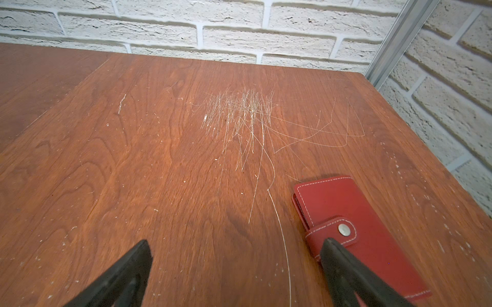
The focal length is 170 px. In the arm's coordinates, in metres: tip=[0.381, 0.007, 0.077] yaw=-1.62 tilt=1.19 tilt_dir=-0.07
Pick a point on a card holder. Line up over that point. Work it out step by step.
Card holder: at (354, 212)
Where the gripper would land: (230, 272)
Gap right in the image ~ 0.121 m
Gap up in the image ~ 0.043 m
Image right, in the arm's axes = (cos(yaw), sin(yaw)) = (cos(-1.62), sin(-1.62)) = (-0.049, -0.999)
Image up, in the arm's axes = (-sin(yaw), cos(yaw)) = (0.999, -0.049)
Move = gap right * image right + gap up * image up = 0.121 * (-0.049, -0.999) + 0.043 * (0.999, -0.049) = (0.037, -0.123) m
New position = tip + move = (0.381, 0.007) + (0.037, -0.123) = (0.418, -0.116) m
Length of the move = sqrt(0.037**2 + (-0.123)**2) = 0.128 m
Lined up before the move (within 0.02 m)? 0.128 >= 0.02, so no
